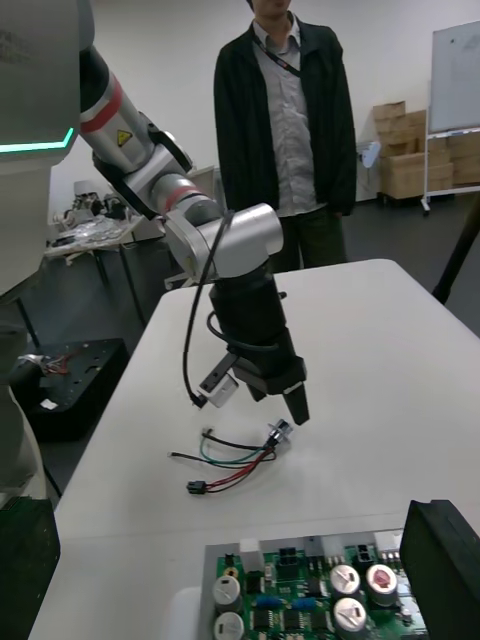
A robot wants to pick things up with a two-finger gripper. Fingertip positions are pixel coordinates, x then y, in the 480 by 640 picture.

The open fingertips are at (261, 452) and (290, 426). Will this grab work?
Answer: No

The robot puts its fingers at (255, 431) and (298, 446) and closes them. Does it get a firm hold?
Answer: Yes

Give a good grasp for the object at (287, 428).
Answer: [[257, 433], [296, 444]]

